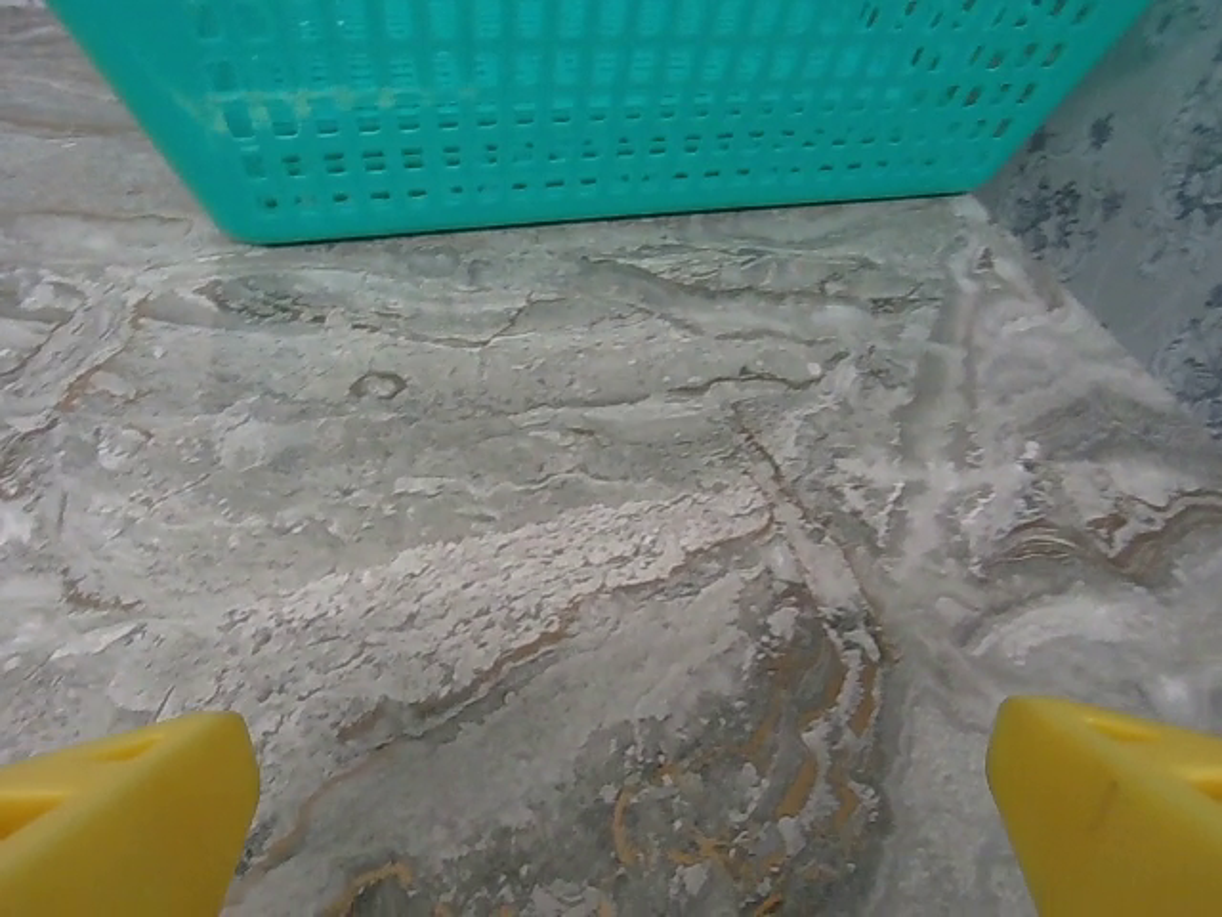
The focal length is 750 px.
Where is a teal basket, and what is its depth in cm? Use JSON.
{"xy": [594, 115], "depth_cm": 20.8}
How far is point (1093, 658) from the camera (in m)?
0.165
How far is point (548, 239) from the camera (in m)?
0.248
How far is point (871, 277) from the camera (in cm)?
25.1
